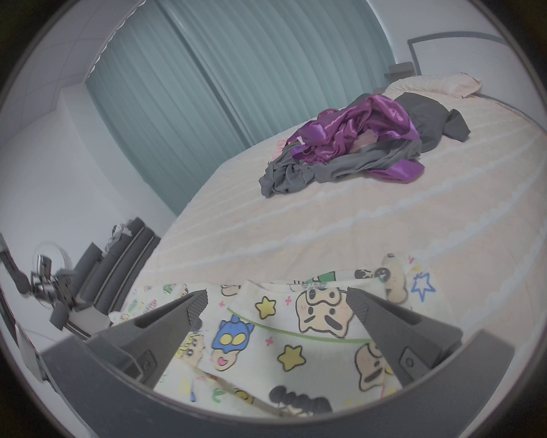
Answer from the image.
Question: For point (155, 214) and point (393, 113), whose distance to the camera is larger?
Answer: point (155, 214)

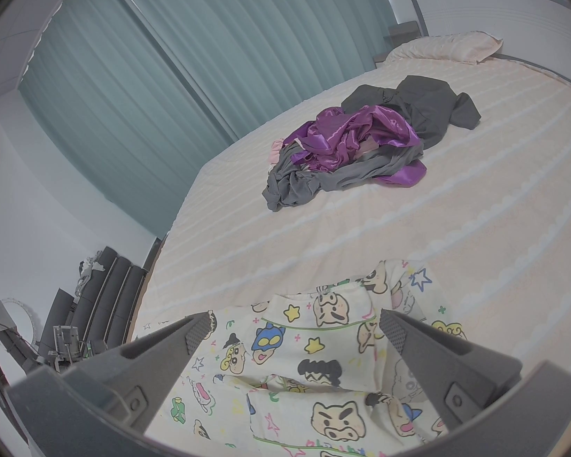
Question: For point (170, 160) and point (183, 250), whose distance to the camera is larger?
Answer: point (170, 160)

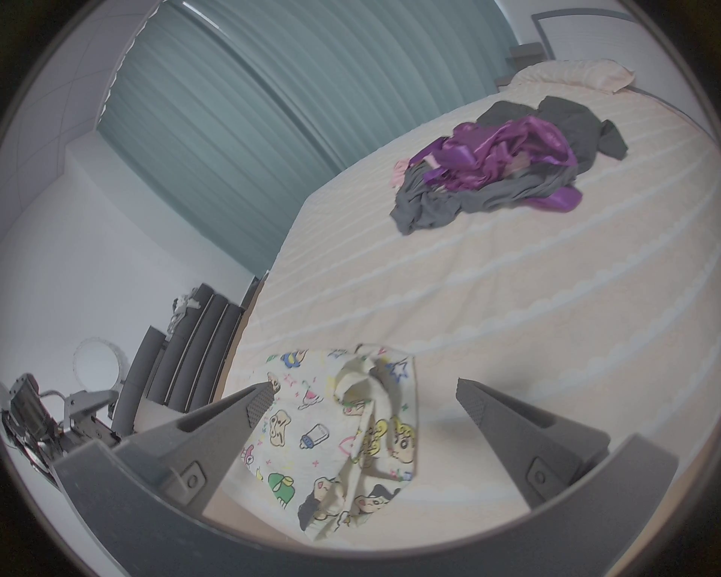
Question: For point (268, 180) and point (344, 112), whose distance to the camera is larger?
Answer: point (268, 180)

